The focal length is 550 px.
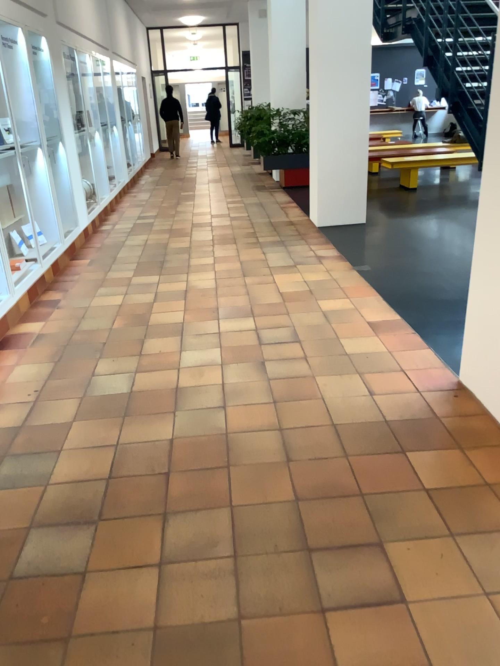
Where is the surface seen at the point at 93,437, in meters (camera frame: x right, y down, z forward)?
(-0.73, 0.52, 2.59)

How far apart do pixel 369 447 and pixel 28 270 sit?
10.9 feet

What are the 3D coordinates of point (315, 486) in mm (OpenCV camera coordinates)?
(261, 636, 2182)

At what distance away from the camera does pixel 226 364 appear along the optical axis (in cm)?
323

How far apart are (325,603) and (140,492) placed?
87 centimetres

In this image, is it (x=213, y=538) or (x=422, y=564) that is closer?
(x=422, y=564)

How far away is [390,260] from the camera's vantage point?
191 inches

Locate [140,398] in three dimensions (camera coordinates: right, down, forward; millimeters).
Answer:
(-569, 380, 2902)

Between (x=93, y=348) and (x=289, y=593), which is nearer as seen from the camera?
(x=289, y=593)

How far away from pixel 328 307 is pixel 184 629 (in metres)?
2.68

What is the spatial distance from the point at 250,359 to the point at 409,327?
109 centimetres

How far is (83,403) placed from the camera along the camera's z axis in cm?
289

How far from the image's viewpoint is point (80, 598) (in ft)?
5.74

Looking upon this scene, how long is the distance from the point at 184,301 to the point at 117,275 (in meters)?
1.00

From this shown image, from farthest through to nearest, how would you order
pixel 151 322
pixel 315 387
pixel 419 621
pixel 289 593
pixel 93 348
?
pixel 151 322 > pixel 93 348 > pixel 315 387 > pixel 289 593 > pixel 419 621

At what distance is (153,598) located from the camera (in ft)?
5.67

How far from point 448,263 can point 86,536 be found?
12.4ft

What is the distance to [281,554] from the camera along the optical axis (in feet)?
6.14

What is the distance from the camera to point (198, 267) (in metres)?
4.97

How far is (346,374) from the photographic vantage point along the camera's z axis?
3.05m

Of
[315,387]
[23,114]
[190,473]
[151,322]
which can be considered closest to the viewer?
[190,473]

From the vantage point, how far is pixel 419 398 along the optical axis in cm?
277
